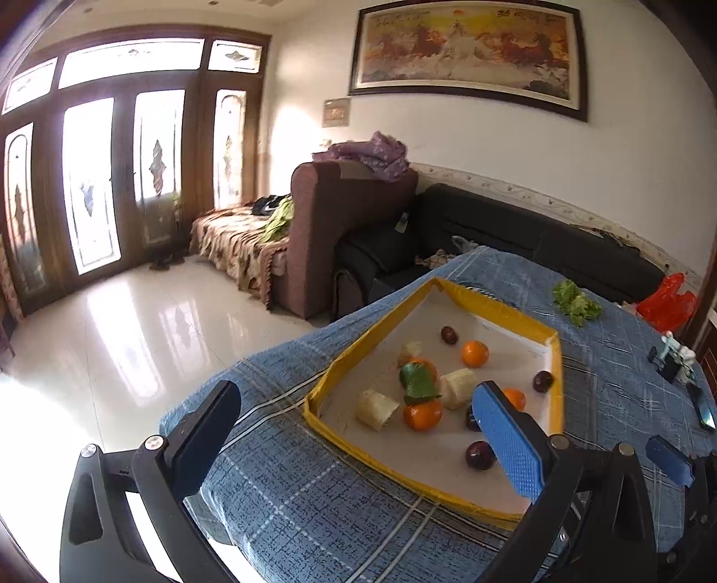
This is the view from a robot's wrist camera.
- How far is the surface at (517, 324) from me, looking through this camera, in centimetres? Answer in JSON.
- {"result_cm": 37.9}
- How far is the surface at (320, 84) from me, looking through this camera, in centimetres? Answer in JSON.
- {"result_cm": 207.0}
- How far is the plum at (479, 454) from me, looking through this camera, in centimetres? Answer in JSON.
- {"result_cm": 19.2}
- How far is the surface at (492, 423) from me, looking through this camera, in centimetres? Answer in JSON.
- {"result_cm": 8.7}
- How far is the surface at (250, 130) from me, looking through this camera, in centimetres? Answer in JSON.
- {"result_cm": 262.0}
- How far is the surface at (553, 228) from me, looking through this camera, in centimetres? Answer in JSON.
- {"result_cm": 126.7}
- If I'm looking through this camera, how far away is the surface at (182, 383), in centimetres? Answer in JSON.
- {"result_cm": 114.7}
